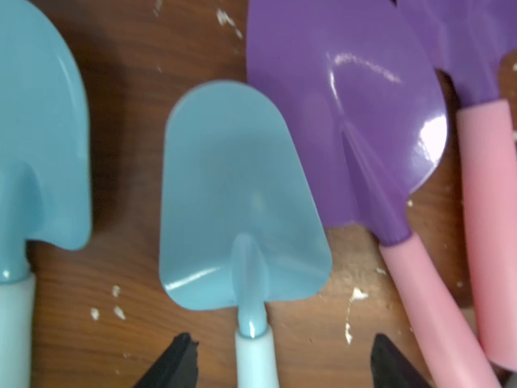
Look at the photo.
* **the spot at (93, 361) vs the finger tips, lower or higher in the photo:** Lower.
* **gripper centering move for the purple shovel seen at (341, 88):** 2.4cm to the right, 7.0cm up.
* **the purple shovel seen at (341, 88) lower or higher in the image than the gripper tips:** Higher.
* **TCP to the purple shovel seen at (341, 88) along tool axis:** 4.7cm.
